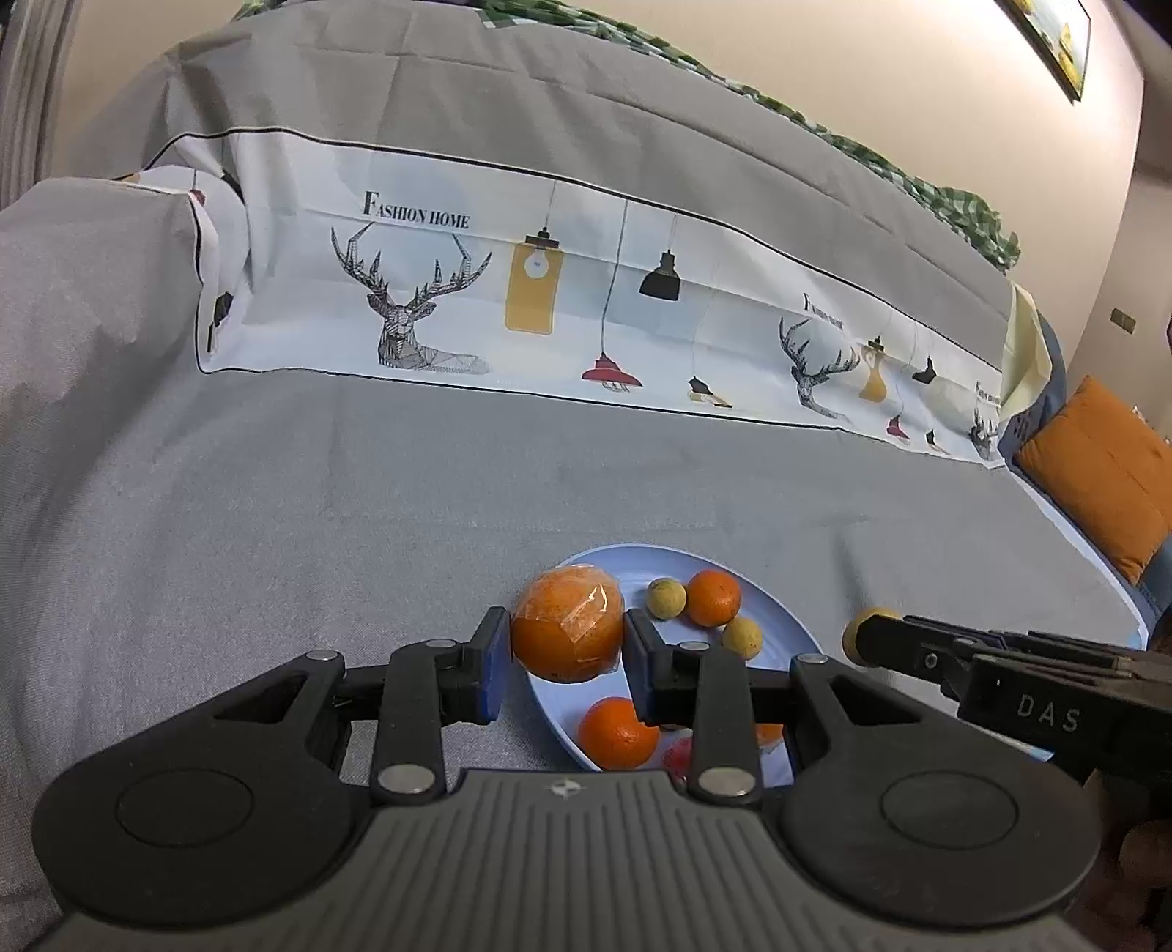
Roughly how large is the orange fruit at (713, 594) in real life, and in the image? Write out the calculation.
Actual size ≈ 3.8 cm
Endpoints: (713, 569), (713, 627)
Size in pixels = 627 - 569 = 58 px
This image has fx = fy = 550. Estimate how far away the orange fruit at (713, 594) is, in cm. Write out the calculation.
Depth = focal length * actual size / size in pixels = 550 * 3.8 / 58 = 36.0 cm
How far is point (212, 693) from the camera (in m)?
0.203
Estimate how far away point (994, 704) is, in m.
0.118
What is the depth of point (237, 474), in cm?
33.1
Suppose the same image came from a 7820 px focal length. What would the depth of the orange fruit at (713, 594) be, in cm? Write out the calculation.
Depth = focal length * actual size / size in pixels = 7820 * 3.8 / 58 = 512.3 cm
